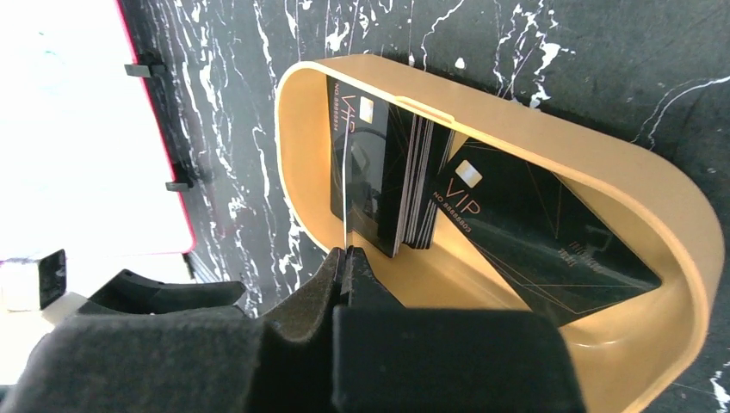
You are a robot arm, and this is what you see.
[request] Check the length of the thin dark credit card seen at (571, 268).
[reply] Approximately 85 mm.
